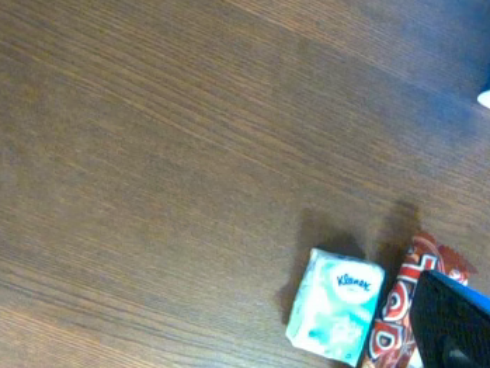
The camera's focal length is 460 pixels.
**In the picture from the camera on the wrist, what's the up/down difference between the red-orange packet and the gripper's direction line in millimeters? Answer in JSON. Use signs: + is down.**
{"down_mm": 215}

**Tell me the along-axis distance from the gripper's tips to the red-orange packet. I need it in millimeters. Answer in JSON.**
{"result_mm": 163}

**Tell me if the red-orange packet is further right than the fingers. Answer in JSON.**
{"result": true}

